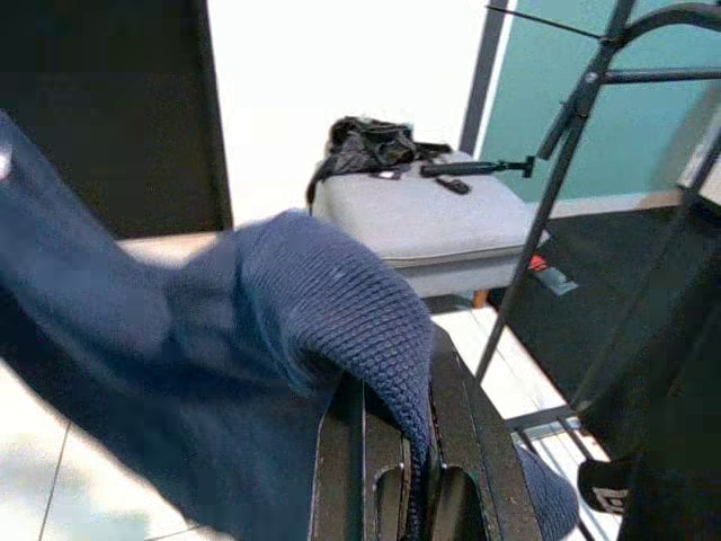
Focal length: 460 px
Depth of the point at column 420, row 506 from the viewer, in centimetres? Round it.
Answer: 7 centimetres
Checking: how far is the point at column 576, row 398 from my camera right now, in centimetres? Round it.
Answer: 100 centimetres
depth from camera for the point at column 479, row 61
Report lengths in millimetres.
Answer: 1387 millimetres
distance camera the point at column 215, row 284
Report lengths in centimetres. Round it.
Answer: 12 centimetres
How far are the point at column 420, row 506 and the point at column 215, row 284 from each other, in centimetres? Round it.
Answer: 7 centimetres
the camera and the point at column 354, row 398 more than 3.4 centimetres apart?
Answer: yes
